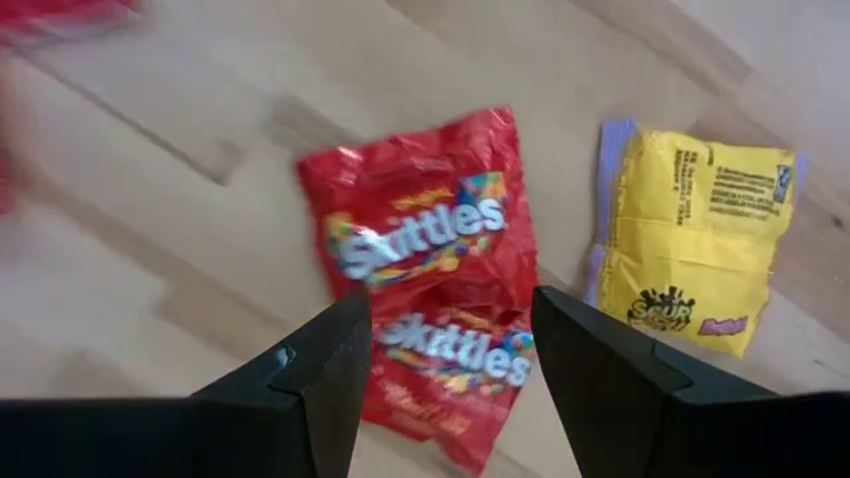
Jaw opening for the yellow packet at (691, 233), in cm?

Probably around 6.1 cm.

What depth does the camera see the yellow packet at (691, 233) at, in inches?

Looks like 5.7 in.

